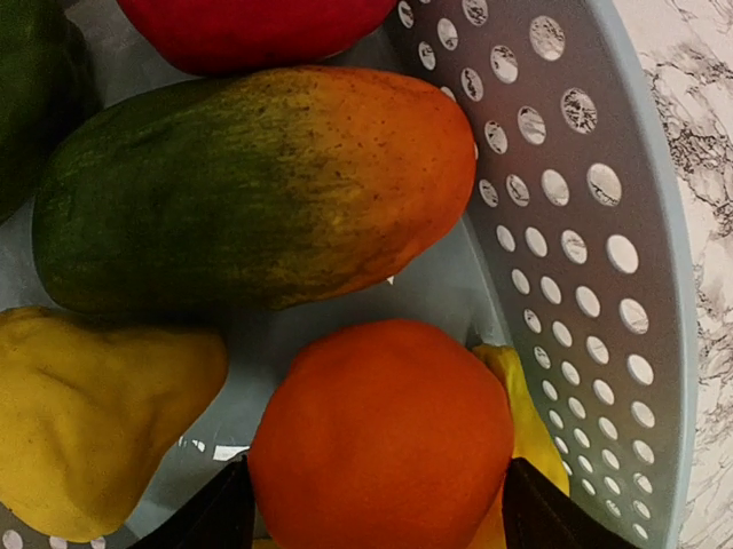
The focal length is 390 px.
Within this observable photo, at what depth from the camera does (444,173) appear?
85mm

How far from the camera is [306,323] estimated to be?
127mm

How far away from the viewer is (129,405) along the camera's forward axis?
0.267 feet

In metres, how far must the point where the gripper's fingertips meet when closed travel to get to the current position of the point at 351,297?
0.060

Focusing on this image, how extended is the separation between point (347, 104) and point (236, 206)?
1.17 inches

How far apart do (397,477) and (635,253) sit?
0.218ft

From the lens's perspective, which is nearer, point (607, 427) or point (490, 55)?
point (490, 55)

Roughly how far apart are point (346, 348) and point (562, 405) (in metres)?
0.081

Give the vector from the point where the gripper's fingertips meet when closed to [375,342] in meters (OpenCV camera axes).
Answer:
(-0.001, -0.038, 0.002)

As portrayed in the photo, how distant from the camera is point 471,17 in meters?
0.071

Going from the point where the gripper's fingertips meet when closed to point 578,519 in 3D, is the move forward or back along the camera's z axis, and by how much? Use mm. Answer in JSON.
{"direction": "back", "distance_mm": 34}

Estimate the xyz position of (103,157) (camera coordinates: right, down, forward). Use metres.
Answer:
(-0.055, -0.025, 0.062)

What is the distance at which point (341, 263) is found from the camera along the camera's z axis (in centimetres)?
8.1

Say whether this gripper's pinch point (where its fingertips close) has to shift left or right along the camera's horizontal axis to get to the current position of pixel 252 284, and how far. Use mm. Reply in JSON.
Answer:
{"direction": "left", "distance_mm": 26}

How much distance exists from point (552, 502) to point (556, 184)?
0.069 meters

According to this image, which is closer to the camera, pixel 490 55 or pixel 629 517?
pixel 490 55

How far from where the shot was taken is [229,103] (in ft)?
0.214

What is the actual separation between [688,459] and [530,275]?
69mm

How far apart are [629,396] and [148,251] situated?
0.117 m

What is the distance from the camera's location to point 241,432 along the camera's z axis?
131 mm

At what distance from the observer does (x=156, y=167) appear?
0.064 meters

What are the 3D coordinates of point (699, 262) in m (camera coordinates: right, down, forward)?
(0.180, -0.011, 0.162)

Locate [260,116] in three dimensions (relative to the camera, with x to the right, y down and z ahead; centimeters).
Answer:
(-2.1, -3.2, 6.7)

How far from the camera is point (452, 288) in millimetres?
134

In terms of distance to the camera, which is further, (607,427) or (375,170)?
(607,427)
